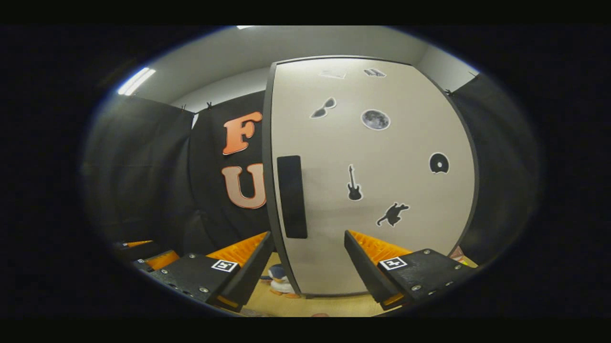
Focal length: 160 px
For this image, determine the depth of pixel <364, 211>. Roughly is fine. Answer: Pixel <364, 211> has a depth from the camera of 149 mm.
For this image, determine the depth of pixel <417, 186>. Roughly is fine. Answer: Pixel <417, 186> has a depth from the camera of 136 mm.
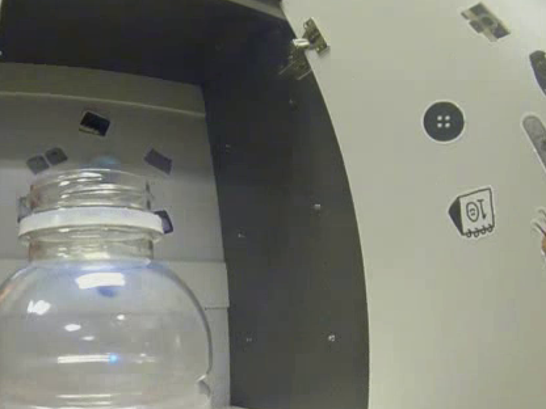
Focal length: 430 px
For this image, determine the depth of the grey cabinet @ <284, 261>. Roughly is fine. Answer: The grey cabinet @ <284, 261> has a depth from the camera of 520 mm.
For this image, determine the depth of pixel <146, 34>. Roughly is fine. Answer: Pixel <146, 34> has a depth from the camera of 553 mm.
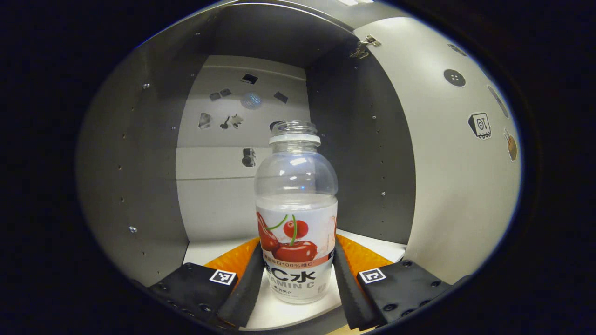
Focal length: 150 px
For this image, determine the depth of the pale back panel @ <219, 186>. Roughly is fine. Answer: The pale back panel @ <219, 186> has a depth from the camera of 280 mm.
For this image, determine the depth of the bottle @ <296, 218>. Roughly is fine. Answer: The bottle @ <296, 218> has a depth from the camera of 85 mm.
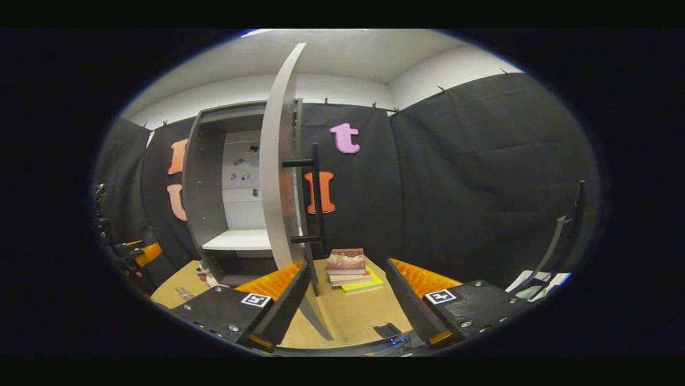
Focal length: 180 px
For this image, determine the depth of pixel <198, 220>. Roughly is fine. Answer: Pixel <198, 220> has a depth from the camera of 192 mm.
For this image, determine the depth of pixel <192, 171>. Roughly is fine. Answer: Pixel <192, 171> has a depth from the camera of 170 mm.
